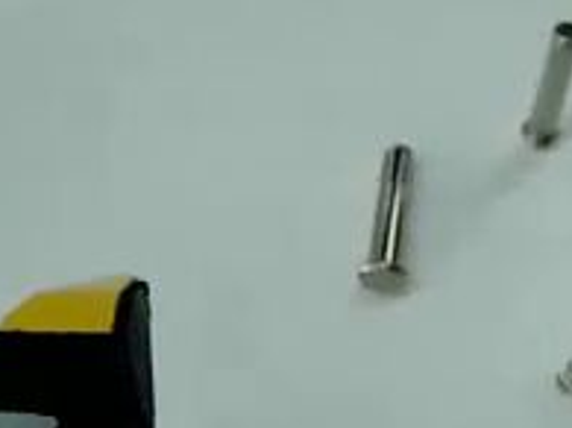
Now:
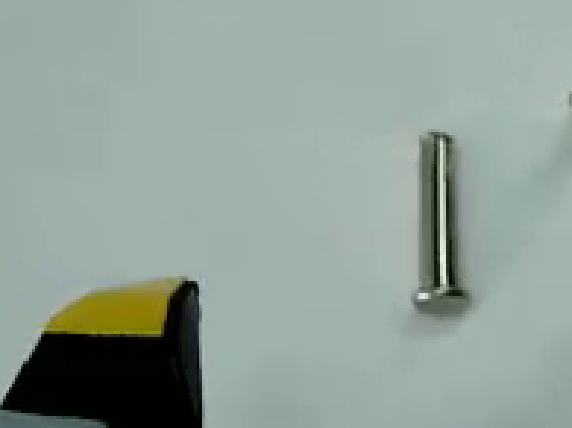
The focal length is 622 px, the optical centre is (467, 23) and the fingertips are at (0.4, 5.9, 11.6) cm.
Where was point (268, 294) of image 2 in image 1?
[230, 279]
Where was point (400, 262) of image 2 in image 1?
[354, 250]
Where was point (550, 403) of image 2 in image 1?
[472, 378]
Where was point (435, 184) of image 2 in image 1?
[392, 188]
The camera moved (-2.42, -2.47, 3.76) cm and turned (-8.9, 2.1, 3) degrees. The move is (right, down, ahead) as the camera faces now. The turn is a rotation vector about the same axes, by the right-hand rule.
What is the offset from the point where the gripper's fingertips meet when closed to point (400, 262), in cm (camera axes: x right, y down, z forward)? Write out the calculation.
In image 1: (354, 250)
Lens distortion: significant, but it mostly cancels in the depth
Without the rotation = (354, 250) rotated by (8.9, -2.1, -3) degrees = (345, 153)
Disparity in y = 153 - 262 = -109 px
Pixels from centre = 153 - 23 = 130 px
Depth = (focal length * move down - pixels from centre * move ahead) / disparity = (622 * (-2.47) - 130 * 3.76) / (-109) = (-1536.34 - 488.8) / (-109) = -2025.14 / (-109) = 18.6 cm
Right of the camera ≈ -2.1 cm
Down from the camera ≈ 7.6 cm
From the fingertips = (right, down, depth) - fingertips = (-2.1, 7.6, 18.6) - (0.4, 5.9, 11.6) = (-2.5, 1.7, 7.0) cm
Is that point where the fingertips would close? no
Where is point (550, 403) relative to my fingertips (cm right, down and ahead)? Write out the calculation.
In image 1: (472, 378)
Lens distortion: too large to triangulate
Estimated depth ≈ 15.6 cm
Right of the camera ≈ 2.4 cm
Down from the camera ≈ 11.1 cm
From the fingertips = (right, down, depth) - fingertips = (2.4, 11.1, 15.6) - (0.4, 5.9, 11.6) = (2.0, 5.2, 4.0) cm
Is that point where the fingertips would close? no
